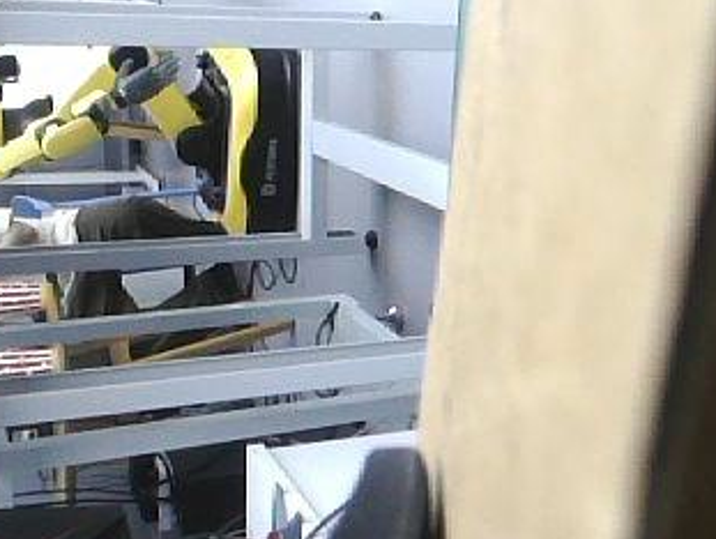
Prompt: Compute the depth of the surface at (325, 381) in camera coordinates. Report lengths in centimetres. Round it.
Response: 204 cm

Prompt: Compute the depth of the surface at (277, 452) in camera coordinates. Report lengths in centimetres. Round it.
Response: 179 cm

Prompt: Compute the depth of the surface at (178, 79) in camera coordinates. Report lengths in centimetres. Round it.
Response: 340 cm

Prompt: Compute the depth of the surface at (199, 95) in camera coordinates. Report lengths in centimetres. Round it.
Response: 345 cm

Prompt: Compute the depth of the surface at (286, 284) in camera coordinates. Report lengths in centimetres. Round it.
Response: 326 cm

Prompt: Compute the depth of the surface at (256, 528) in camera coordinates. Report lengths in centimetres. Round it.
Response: 181 cm

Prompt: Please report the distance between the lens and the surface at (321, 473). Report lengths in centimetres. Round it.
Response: 172 cm

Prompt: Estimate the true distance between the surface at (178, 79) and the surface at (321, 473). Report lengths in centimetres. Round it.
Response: 195 cm

